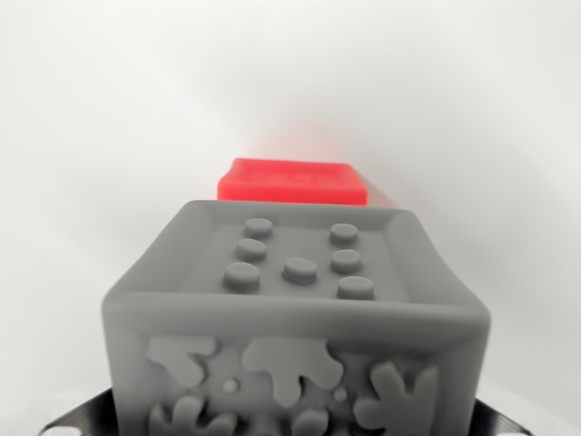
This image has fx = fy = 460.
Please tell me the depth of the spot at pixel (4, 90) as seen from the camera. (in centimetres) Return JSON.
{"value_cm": 20.2}
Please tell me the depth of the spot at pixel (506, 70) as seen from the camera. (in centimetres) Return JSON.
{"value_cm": 20.0}
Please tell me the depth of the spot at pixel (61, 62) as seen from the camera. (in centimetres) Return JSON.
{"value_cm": 19.9}
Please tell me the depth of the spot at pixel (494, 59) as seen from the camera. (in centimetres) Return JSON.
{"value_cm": 19.9}
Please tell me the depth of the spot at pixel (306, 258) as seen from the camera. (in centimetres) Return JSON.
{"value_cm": 8.5}
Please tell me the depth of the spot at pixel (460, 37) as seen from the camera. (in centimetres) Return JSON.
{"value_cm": 19.6}
